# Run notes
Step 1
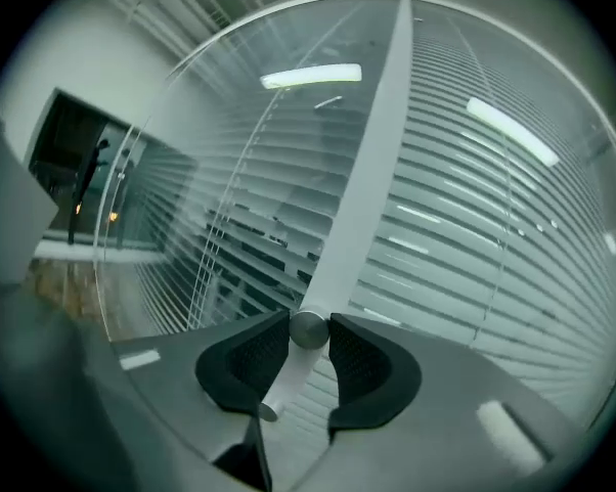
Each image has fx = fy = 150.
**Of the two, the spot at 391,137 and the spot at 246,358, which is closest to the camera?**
Comparing the spot at 391,137 with the spot at 246,358, the nearer to the camera is the spot at 246,358.

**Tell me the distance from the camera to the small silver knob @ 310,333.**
In this image, the depth of the small silver knob @ 310,333 is roughly 4.3 inches.

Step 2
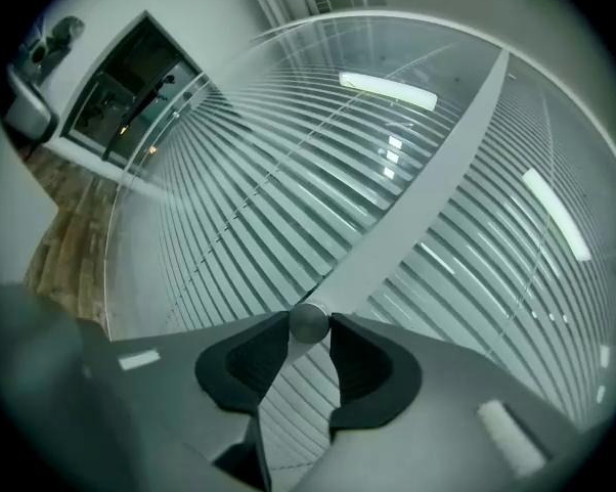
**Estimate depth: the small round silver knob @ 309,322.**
The small round silver knob @ 309,322 lies at roughly 4.1 inches from the camera.

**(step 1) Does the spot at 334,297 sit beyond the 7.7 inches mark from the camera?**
Nope

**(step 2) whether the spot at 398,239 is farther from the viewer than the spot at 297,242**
Nope

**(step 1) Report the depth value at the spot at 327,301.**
Looking through the camera, the spot at 327,301 is about 5.1 inches away.

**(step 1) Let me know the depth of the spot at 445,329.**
In camera coordinates, the spot at 445,329 has a depth of 4.0 inches.

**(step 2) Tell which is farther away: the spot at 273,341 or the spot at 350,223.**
Of the spot at 273,341 and the spot at 350,223, the more remote from the camera is the spot at 350,223.

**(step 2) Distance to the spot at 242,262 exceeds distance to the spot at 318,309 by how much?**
The difference in camera distance, the spot at 242,262 minus the spot at 318,309, is 3.3 inches.

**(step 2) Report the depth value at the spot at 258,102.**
The estimated depth of the spot at 258,102 from the camera is 10.4 inches.

